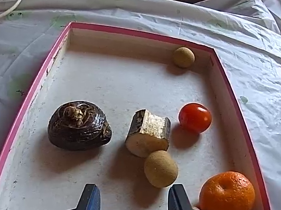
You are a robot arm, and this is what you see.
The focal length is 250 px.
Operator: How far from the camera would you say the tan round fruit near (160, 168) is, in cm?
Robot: ~16.9 cm
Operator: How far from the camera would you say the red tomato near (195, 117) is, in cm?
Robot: ~21.1 cm
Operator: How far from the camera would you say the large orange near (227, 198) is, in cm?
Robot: ~14.9 cm
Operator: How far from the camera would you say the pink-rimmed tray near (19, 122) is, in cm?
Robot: ~16.9 cm
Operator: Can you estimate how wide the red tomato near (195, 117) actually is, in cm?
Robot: ~3.0 cm
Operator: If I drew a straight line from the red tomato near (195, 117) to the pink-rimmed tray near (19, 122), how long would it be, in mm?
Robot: ~145 mm
